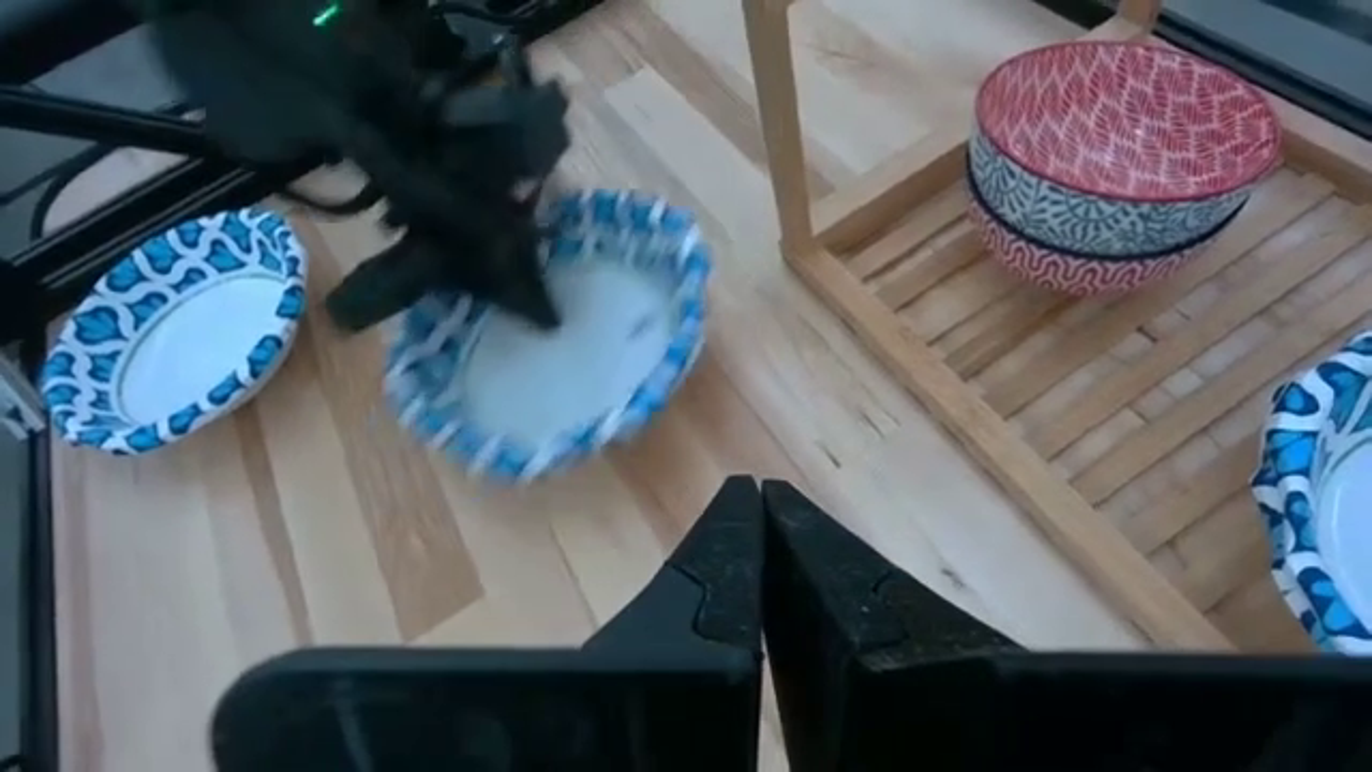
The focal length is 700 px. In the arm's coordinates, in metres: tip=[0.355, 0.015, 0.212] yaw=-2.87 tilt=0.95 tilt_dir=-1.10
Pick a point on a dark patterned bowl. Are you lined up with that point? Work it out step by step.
Dark patterned bowl: at (1094, 215)
Going straight down, the gripper lands at: (868, 709)
Gap right in the image: about 0.118 m
Gap up in the image: about 0.171 m
Image right, in the arm's axes = (cos(yaw), sin(yaw)) = (cos(-2.87), sin(-2.87)) = (-0.963, -0.268)
Image up, in the arm's axes = (-sin(yaw), cos(yaw)) = (0.268, -0.963)
Move = gap right * image right + gap up * image up = 0.118 * (-0.963, -0.268) + 0.171 * (0.268, -0.963) = (-0.068, -0.196) m
New position = tip + move = (0.355, 0.015) + (-0.068, -0.196) = (0.287, -0.181) m
Length of the move = sqrt((-0.068)^2 + (-0.196)^2) = 0.207 m
Lined up (within 0.02 m)? 0.207 >= 0.02, so no
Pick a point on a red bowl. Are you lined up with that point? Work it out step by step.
Red bowl: at (1126, 116)
Going straight down, the gripper lands at: (868, 709)
Gap right in the image: about 0.148 m
Gap up in the image: about 0.231 m
Image right, in the arm's axes = (cos(yaw), sin(yaw)) = (cos(-2.87), sin(-2.87)) = (-0.963, -0.268)
Image up, in the arm's axes = (-sin(yaw), cos(yaw)) = (0.268, -0.963)
Move = gap right * image right + gap up * image up = 0.148 * (-0.963, -0.268) + 0.231 * (0.268, -0.963) = (-0.081, -0.262) m
New position = tip + move = (0.355, 0.015) + (-0.081, -0.262) = (0.274, -0.247) m
Length of the move = sqrt((-0.081)^2 + (-0.262)^2) = 0.274 m
Lined up (within 0.02 m)? 0.274 >= 0.02, so no
